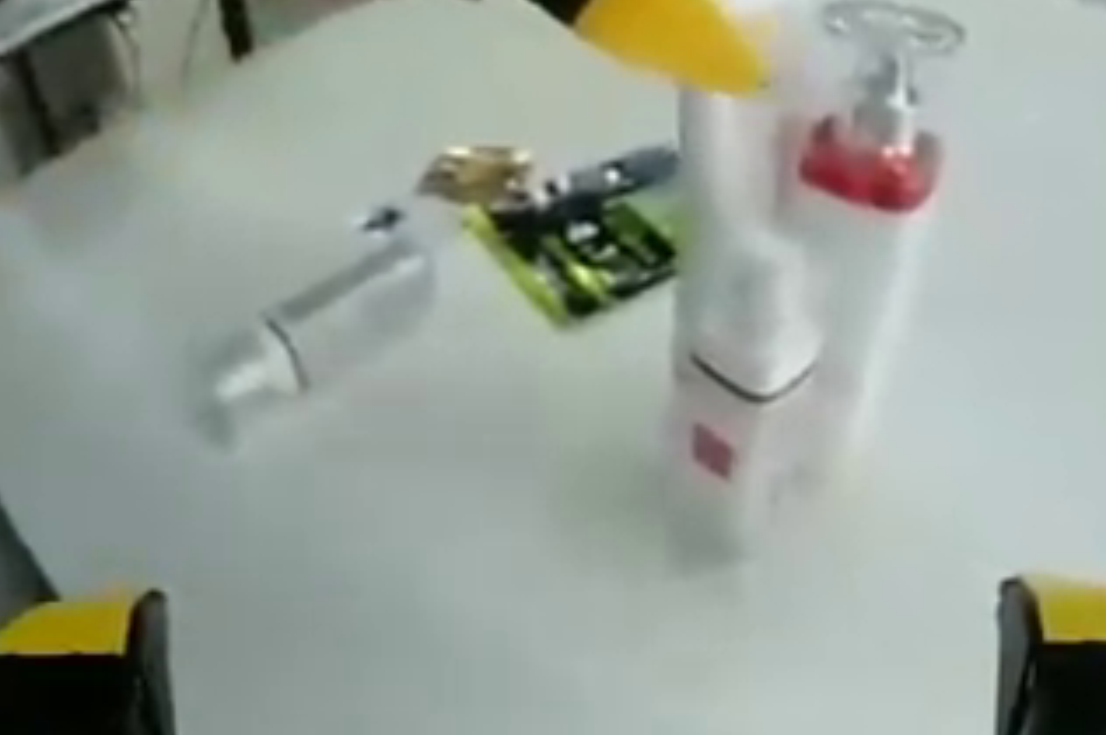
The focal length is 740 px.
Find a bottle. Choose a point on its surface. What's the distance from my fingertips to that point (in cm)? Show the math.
Where the fingertips would meet: pixel (642, 575), depth ~ 12.8 cm
Bottle: pixel (754, 351), depth ~ 18.7 cm
Forward = object depth - fingertip depth = 18.7 - 12.8 = 5.9 cm
Right of the fingertips ~ 3.3 cm
Down from the fingertips ~ -3.5 cm
Distance = sqrt(forward**2 + right**2 + down**2) = sqrt(5.9**2 + 3.3**2 + (-3.5)**2) = 7.6 cm
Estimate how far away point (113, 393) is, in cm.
31.5
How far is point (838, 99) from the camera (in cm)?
19.6
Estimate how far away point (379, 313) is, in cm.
33.6
